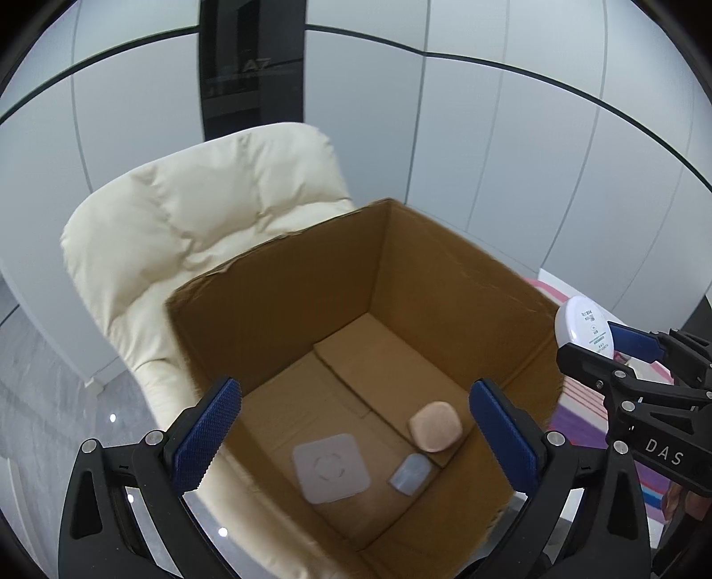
Taking depth into account, what's the distance between the open cardboard box at 285,285 and point 392,483? (Unit: inches)
10.7
How far away from the viewer does the open cardboard box at 285,285 sit? (Unit: inches)
11.6
What depth does the camera see point 469,136 at? (Unit: inches)
43.1
Depth of point 537,285 from the viewer? (Unit: inches)
20.8
Point 392,483 — depth? (Unit: inches)
11.1
